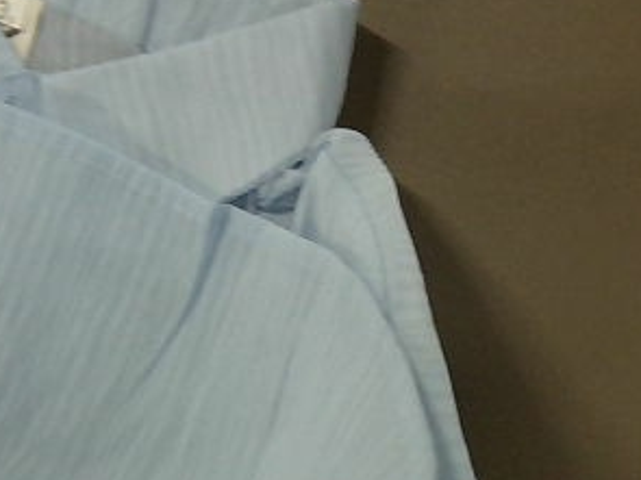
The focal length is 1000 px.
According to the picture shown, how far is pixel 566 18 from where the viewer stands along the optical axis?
0.939 ft

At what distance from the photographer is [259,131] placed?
300 mm

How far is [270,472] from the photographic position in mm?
278

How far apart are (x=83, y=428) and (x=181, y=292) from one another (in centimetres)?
5.2

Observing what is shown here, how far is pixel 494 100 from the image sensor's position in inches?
11.36

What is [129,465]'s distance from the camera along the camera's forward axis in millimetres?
299

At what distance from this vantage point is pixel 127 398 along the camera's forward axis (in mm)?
300

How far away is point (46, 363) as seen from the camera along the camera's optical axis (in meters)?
0.30

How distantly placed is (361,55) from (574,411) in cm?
11.9

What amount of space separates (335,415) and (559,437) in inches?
2.75

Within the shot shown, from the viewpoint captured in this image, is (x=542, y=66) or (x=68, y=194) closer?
(x=542, y=66)

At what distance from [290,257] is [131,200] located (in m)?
0.05

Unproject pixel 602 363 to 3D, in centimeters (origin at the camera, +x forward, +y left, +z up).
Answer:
(27.6, -7.8, -3.4)

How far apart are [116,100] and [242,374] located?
0.09 m

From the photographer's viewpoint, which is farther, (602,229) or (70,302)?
(70,302)

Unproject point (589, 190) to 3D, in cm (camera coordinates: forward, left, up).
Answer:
(28.1, -7.5, 1.4)

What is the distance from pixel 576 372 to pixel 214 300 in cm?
10.6

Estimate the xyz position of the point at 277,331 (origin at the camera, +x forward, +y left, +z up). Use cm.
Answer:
(28.9, 1.3, -2.6)

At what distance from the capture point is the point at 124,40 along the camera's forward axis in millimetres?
312

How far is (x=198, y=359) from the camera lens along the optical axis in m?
0.30

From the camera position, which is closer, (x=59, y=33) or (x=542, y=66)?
(x=542, y=66)
